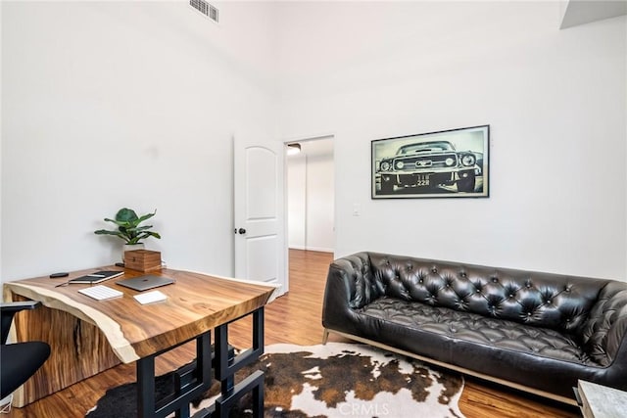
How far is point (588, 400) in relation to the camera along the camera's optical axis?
1.04 meters

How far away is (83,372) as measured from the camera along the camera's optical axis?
1965mm

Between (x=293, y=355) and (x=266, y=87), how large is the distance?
3.26 meters

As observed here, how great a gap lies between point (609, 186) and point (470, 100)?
129 cm

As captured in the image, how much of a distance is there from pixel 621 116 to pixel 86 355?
14.3 ft

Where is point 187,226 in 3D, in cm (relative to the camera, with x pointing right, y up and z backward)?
(-129, -18, -286)

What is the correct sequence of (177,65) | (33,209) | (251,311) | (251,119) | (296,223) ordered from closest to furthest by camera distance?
(251,311), (33,209), (177,65), (251,119), (296,223)

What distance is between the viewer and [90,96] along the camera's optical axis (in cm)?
213

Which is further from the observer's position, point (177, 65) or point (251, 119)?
point (251, 119)

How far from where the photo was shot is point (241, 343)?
8.03ft

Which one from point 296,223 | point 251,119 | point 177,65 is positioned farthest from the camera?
point 296,223

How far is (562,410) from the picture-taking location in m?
1.64

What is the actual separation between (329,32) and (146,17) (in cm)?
205

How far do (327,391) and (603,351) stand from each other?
5.19 ft

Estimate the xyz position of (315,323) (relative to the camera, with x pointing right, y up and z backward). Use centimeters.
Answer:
(3, -118, -288)

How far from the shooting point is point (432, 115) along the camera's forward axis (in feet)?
9.49

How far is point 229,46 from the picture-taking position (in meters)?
3.24

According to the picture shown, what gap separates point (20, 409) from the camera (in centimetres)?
166

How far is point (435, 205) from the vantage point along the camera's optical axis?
288cm

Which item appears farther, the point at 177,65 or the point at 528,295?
the point at 177,65

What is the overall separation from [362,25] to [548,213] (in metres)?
2.76

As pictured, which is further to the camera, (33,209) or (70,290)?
(33,209)

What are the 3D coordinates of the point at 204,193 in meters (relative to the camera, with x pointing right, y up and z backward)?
(-1.18, 0.17, -3.03)
